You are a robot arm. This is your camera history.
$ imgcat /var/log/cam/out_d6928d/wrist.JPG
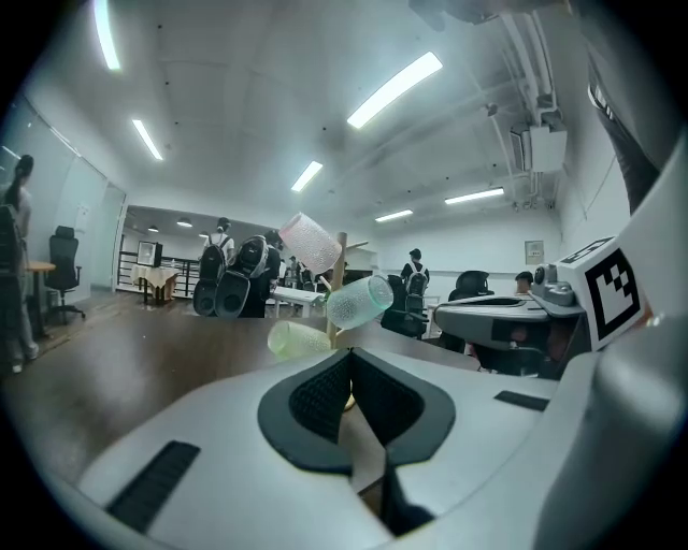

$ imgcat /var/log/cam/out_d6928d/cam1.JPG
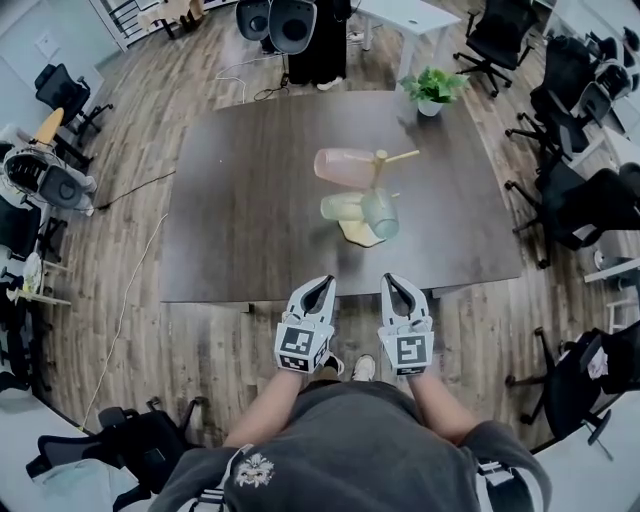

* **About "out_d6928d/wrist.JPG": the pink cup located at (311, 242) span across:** 6.6 cm.
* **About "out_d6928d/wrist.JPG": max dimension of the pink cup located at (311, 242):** 10.5 cm.
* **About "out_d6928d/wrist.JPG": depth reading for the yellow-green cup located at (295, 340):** 24.3 cm.
